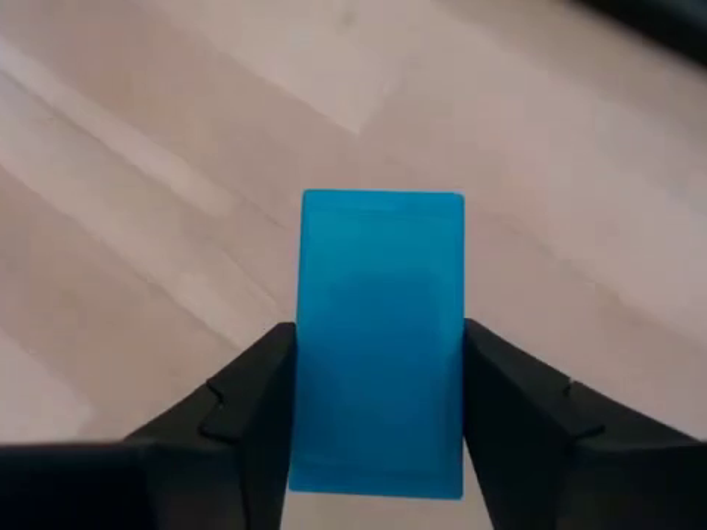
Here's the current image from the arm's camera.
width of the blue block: 3.1 centimetres
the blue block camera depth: 9.4 centimetres
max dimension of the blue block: 5.8 centimetres
